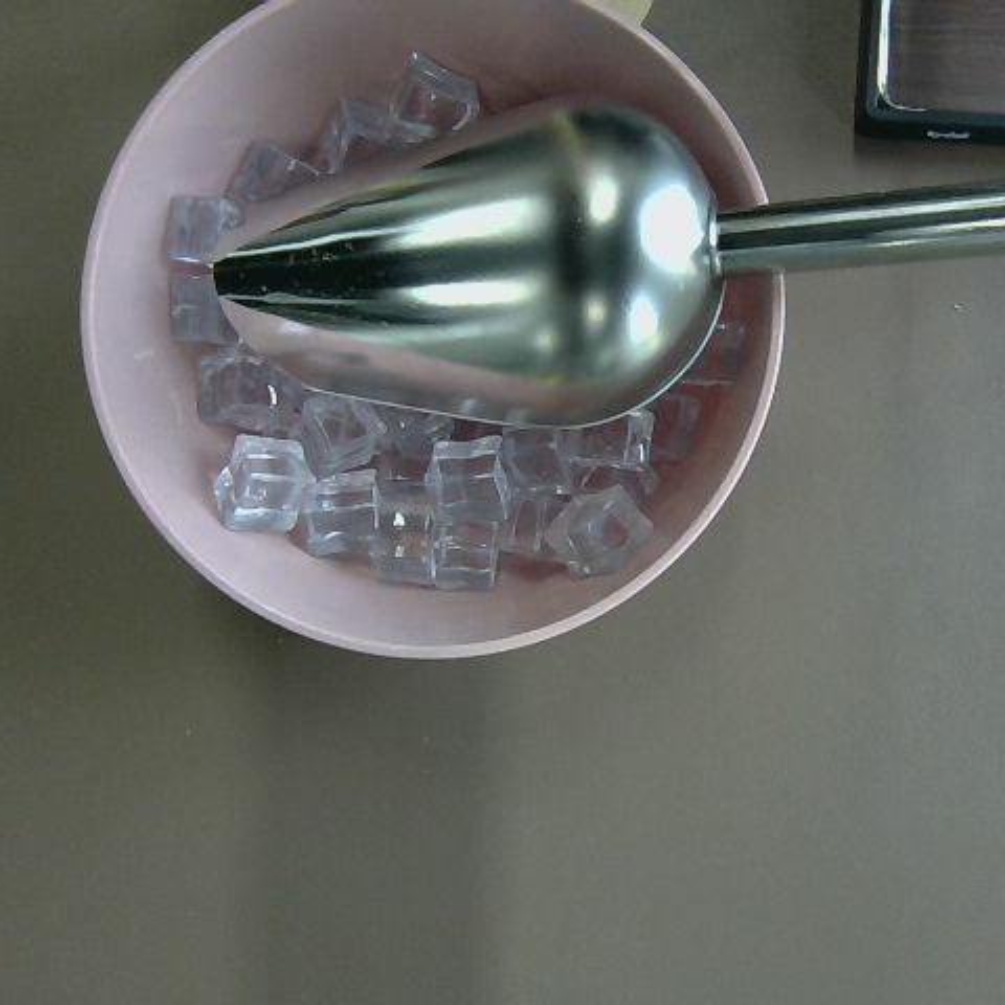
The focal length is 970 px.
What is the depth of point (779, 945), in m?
0.37
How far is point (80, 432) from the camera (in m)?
0.37
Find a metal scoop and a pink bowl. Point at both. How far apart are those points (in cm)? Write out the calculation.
Metal scoop: pixel (526, 277), depth ≈ 26.2 cm
Pink bowl: pixel (264, 82), depth ≈ 29.8 cm
Offset in the image plane ≈ 10.8 cm
Depth offset = 29.8 - 26.2 = 3.6 cm
Total distance = sqrt(offset in the image plane^2 + depth offset^2) = sqrt(10.8^2 + 3.6^2) = 11.4 cm
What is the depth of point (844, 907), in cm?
36.6
